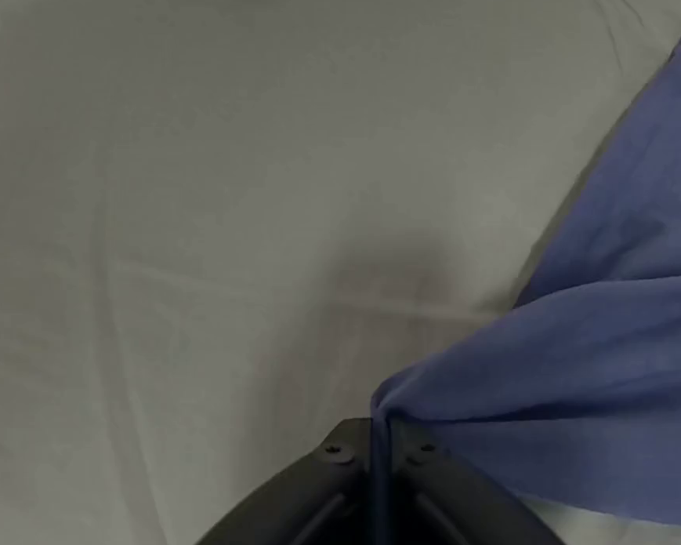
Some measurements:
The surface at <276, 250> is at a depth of 18.2 cm.
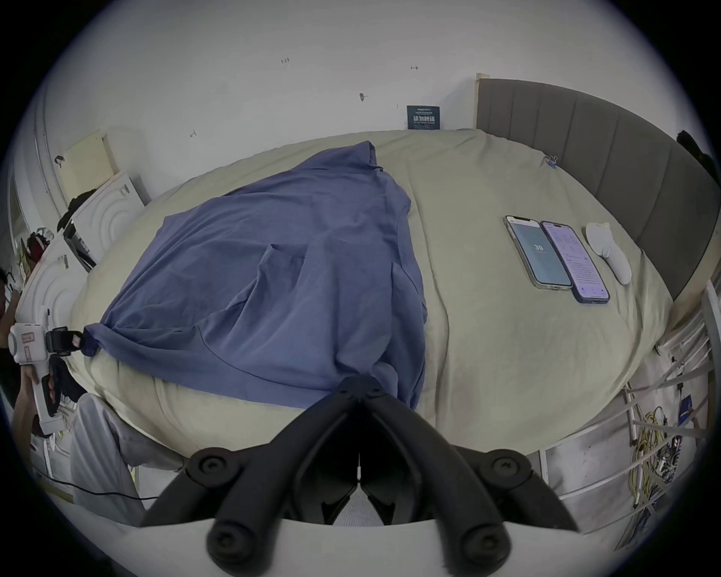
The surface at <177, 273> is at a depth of 26.3 cm.
